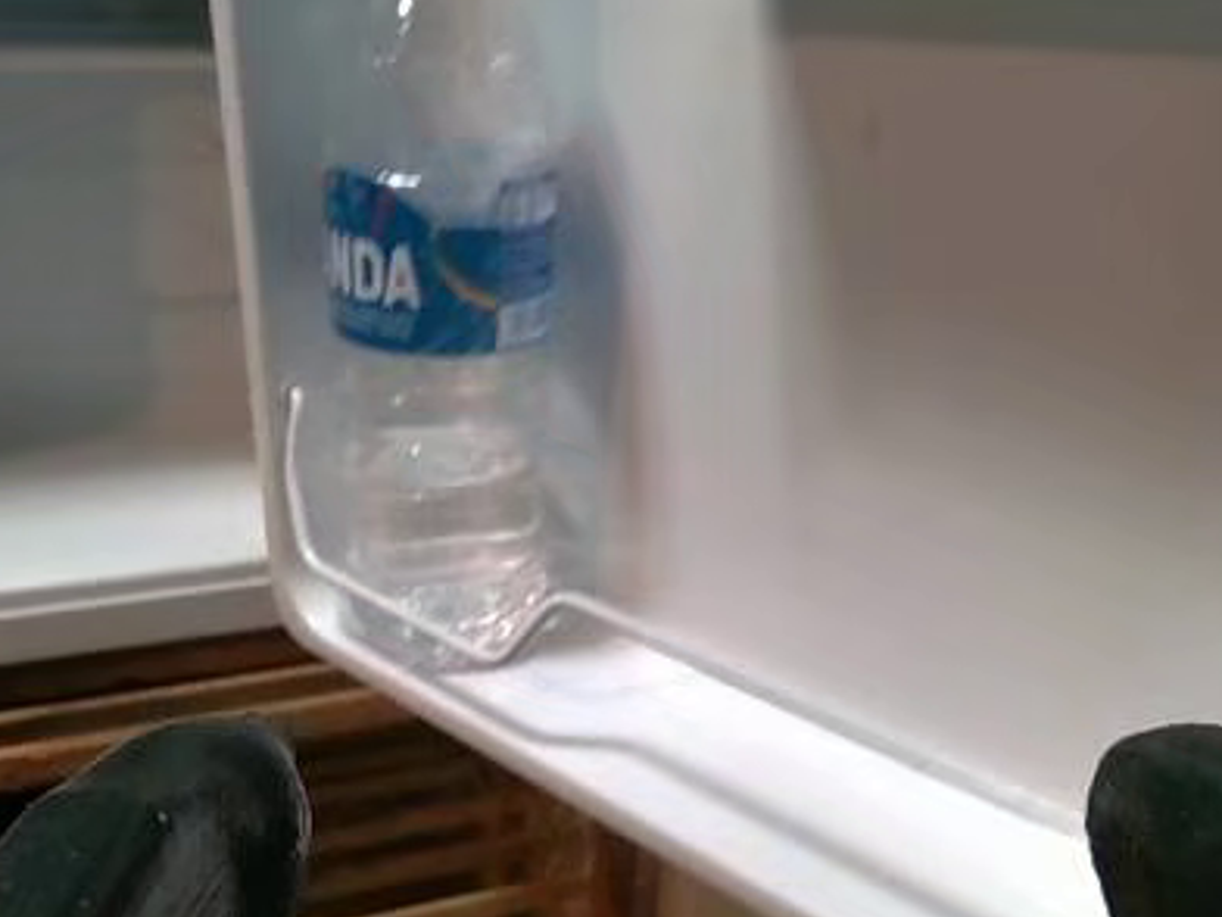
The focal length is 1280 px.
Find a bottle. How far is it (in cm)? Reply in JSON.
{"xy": [441, 154], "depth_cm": 30.9}
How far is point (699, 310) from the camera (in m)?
0.343
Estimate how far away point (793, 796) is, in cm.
32.8
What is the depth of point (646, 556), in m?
0.382
